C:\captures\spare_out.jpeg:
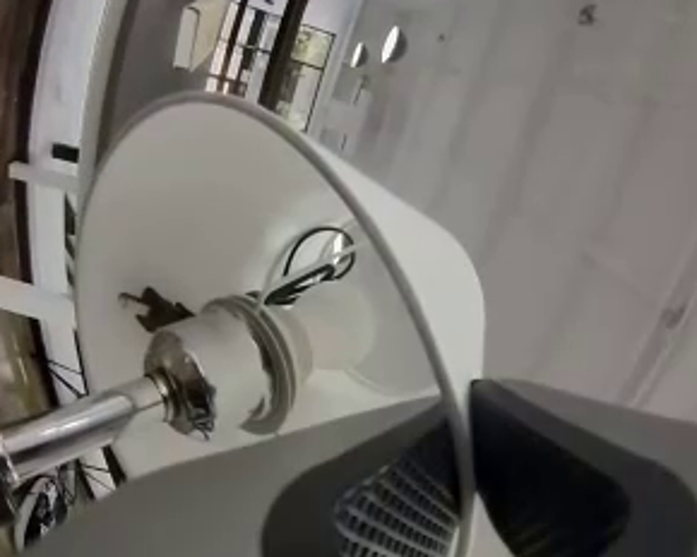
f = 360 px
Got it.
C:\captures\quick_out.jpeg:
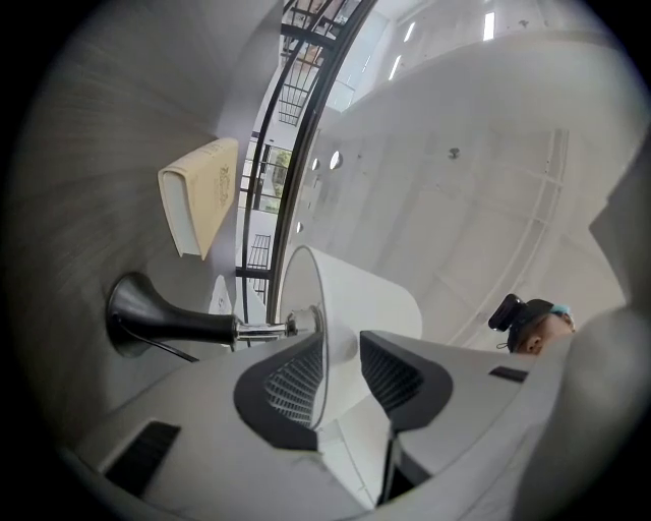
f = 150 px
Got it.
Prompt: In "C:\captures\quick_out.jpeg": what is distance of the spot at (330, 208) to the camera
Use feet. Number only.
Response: 18.8

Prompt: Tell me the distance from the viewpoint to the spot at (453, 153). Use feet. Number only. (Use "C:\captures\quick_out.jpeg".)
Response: 5.8

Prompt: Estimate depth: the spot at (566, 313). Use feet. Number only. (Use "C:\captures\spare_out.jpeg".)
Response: 9.1

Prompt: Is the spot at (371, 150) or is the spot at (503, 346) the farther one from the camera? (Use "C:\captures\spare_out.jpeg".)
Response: spot at (371, 150)

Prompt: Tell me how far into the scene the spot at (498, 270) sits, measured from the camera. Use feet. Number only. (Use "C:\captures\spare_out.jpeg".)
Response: 12.3

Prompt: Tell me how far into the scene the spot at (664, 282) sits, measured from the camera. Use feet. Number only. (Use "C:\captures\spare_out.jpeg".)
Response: 6.0

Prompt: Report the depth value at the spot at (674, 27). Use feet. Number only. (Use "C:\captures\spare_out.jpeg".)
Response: 5.1

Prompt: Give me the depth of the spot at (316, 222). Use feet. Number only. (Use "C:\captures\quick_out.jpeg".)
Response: 21.2

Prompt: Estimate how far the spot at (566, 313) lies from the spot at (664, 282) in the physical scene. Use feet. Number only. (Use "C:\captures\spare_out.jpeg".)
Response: 3.3

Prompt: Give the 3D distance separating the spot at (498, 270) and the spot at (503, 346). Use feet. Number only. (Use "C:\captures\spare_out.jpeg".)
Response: 2.8

